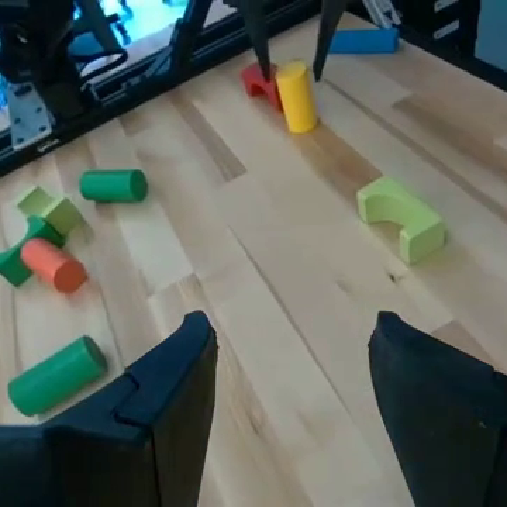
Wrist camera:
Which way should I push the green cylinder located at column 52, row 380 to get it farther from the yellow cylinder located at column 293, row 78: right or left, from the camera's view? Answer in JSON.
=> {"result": "left"}
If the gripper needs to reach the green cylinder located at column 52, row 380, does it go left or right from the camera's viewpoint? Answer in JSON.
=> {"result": "left"}
